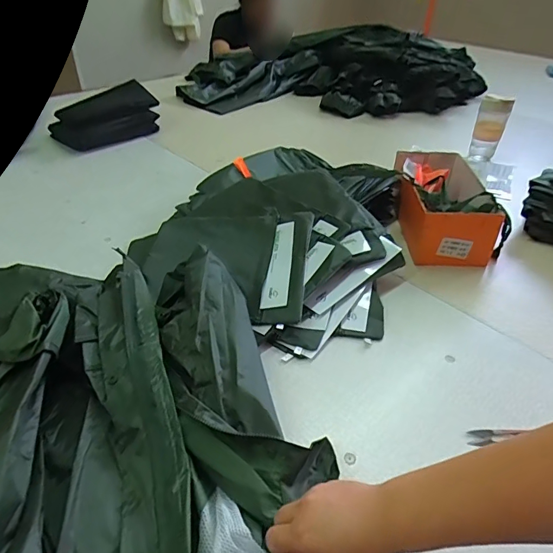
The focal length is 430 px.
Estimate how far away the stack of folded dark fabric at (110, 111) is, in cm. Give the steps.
Endpoints: (54, 139), (158, 100)
Physical size ≈ 34.4 cm
Apparent size = √((158 − 54)² + (139 − 100)²) = 111 px
Distance = focal length × physical size / apparent size = 430 × 34.4 / 111 = 133.3 cm
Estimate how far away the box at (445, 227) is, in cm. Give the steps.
Endpoints: (450, 152), (450, 266)
Physical size ≈ 24.6 cm
Apparent size = 266 − 152 = 114 px
Distance = focal length × physical size / apparent size = 430 × 24.6 / 114 = 92.8 cm
